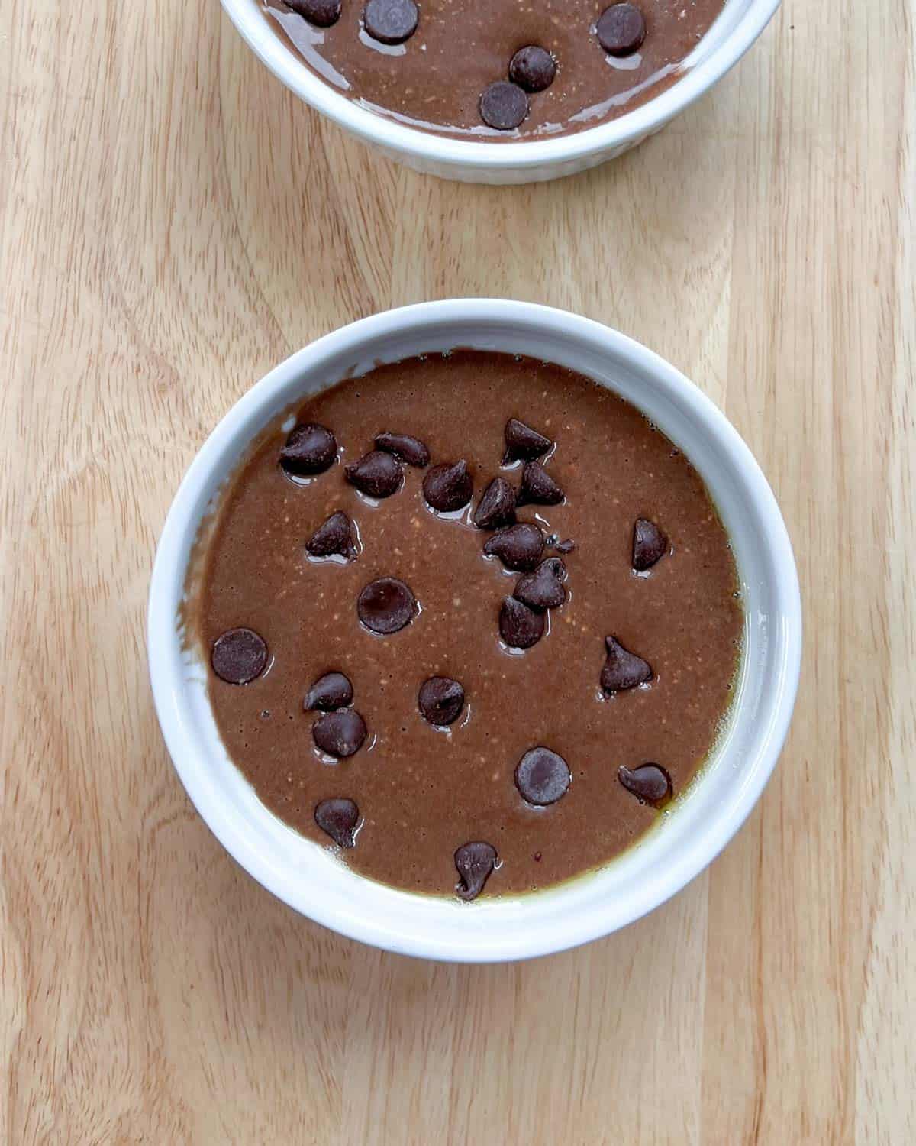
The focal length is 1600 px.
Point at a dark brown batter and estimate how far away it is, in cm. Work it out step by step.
Pixel: (462, 626)
Endpoints: (201, 630), (741, 621)
Span in pixels = √((741 − 201)² + (630 − 621)²) = 540 px
Physical span ≈ 8.7 cm
Depth = focal length × physical span / span in pixels = 1600 × 8.7 / 540 = 25.8 cm
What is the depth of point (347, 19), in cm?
26.9
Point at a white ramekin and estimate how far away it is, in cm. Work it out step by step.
Pixel: (689, 813)
Endpoints: (364, 941), (630, 341)
Span in pixels = √((630 − 364)² + (941 − 341)²) = 656 px
Physical span ≈ 10.3 cm
Depth = focal length × physical span / span in pixels = 1600 × 10.3 / 656 = 25.1 cm
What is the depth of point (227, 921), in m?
0.275
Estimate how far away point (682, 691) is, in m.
0.260
